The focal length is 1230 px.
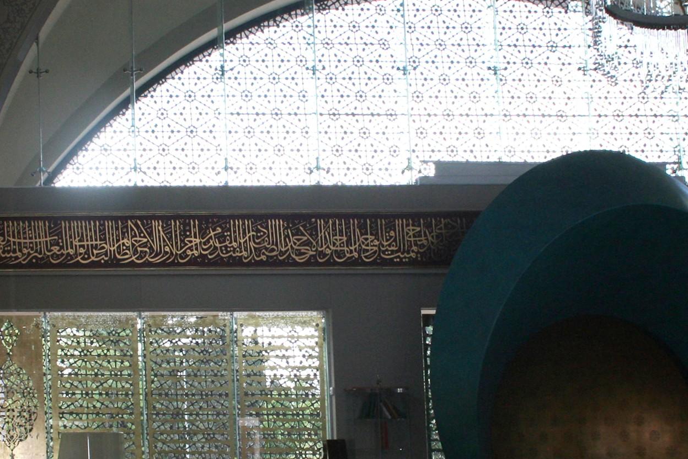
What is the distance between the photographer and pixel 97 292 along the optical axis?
972cm

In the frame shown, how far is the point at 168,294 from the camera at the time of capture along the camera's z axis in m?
9.76

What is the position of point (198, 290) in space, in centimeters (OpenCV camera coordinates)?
(-115, 48, 978)

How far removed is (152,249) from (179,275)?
295 millimetres

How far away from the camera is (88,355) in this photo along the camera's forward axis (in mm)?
9769

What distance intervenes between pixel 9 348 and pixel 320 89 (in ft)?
10.9

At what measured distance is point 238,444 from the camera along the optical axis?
9.77m

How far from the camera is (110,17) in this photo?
1054cm

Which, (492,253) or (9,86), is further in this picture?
(9,86)

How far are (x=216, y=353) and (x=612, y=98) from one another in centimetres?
410

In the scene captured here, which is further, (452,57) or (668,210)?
(452,57)

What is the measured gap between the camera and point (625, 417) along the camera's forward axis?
330 inches

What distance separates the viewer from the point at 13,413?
31.6 ft

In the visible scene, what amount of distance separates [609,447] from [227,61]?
464 cm

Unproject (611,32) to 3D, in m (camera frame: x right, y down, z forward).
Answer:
(2.07, -1.52, 9.45)

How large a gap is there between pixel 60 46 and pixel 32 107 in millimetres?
571

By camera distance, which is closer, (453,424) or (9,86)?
(453,424)

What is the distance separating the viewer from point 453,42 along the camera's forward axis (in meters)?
10.7

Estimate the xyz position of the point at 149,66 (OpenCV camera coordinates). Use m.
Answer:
(-1.62, -1.36, 10.44)

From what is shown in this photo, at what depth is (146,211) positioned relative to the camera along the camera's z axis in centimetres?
980

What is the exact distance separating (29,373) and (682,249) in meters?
5.15
